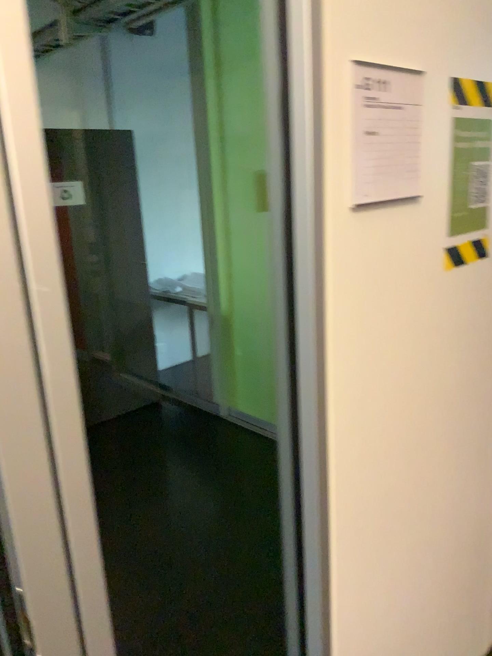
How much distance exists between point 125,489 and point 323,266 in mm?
2352

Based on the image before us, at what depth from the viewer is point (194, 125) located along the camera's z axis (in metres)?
3.34

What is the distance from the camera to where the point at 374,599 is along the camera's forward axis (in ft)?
3.74

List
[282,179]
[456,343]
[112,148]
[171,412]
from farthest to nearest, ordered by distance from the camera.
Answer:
[171,412] > [112,148] > [456,343] > [282,179]

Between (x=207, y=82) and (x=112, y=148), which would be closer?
(x=207, y=82)

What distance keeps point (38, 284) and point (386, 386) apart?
2.33 ft

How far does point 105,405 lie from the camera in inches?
146

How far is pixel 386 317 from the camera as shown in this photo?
3.29 ft

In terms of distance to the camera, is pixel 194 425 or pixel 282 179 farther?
pixel 194 425

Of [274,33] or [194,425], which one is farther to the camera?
[194,425]

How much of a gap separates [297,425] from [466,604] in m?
0.99

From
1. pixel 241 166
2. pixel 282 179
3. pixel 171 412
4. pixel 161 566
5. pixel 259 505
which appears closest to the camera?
pixel 282 179

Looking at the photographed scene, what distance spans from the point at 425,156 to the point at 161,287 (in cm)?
359

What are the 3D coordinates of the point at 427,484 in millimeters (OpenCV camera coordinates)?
(414, 370, 1236)

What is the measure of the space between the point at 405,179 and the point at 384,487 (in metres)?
0.60

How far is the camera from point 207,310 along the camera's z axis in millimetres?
3553

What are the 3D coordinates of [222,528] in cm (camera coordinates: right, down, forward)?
(-10, 96, 252)

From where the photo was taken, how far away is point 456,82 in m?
1.05

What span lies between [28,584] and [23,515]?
0.09 m

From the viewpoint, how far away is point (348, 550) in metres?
1.04

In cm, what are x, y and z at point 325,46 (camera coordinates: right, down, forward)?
(12, -39, 78)

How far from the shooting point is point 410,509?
1.19 metres

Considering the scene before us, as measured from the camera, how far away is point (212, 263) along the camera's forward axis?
3.44 metres
